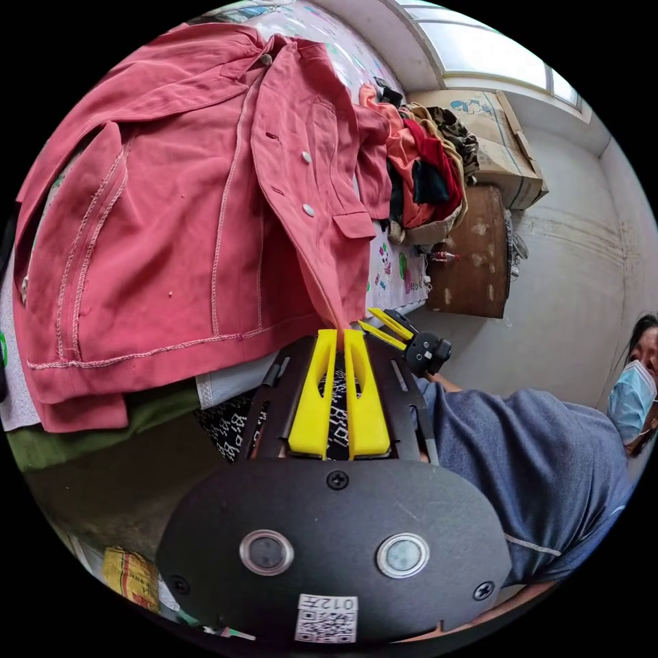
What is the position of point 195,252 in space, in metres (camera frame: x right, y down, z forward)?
(-0.152, -0.092, 0.173)

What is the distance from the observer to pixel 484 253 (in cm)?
104.1

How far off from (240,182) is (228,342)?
0.21 meters

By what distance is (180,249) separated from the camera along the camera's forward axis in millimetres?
158

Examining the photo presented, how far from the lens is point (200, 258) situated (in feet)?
0.59

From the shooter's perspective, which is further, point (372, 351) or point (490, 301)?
point (490, 301)

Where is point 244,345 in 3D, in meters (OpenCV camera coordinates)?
(-0.113, 0.014, 0.237)

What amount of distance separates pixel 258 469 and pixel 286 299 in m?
0.26

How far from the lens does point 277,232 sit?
0.25 m

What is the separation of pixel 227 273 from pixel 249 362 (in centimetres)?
12.8

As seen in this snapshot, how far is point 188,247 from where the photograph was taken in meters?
0.17

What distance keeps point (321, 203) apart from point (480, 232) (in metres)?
1.39

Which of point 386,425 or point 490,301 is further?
point 490,301

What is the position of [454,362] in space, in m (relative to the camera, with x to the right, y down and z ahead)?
(1.381, 0.318, 1.883)

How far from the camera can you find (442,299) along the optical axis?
4.358ft

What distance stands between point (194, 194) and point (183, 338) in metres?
0.17

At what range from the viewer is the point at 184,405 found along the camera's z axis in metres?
0.19

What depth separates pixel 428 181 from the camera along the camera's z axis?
0.52 meters

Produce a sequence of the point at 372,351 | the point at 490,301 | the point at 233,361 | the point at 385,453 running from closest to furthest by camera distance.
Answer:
the point at 385,453, the point at 372,351, the point at 233,361, the point at 490,301

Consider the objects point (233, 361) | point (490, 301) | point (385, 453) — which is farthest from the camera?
point (490, 301)

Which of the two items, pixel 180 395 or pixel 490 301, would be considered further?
pixel 490 301

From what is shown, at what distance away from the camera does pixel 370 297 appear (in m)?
0.54

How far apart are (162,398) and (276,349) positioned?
17.1 centimetres
